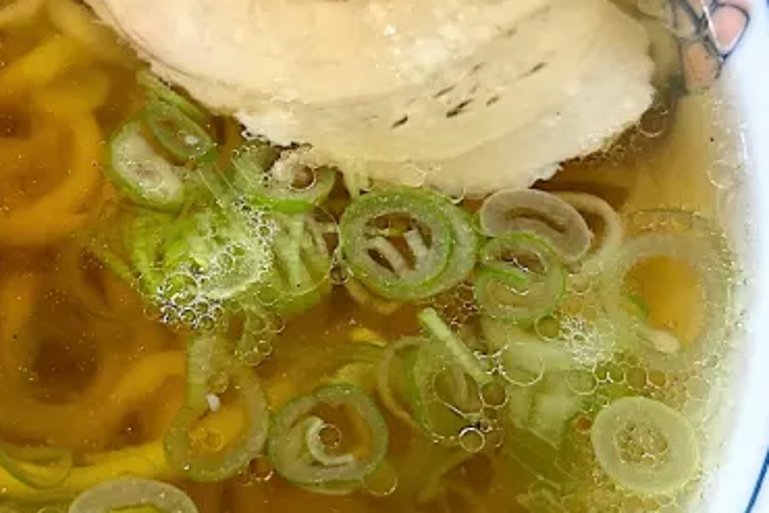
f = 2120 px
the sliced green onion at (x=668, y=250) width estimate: 1.5 cm
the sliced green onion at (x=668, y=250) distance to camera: 24.7 cm
